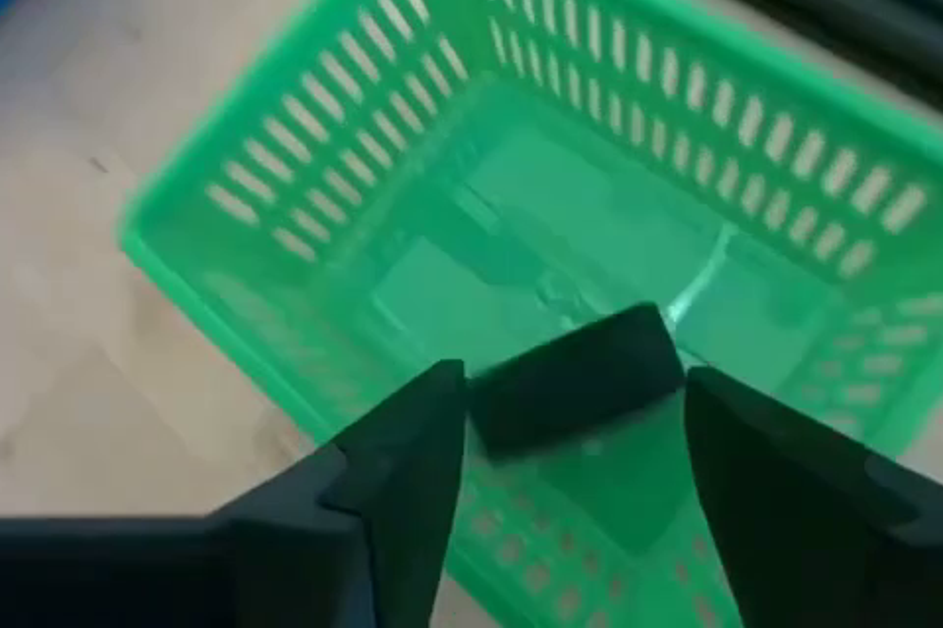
gripper approach distance the green basket at (511, 154) ... 3.7 inches
planar end effector move to the green basket at (511, 154) ... left 0.5 inches and up 0.9 inches
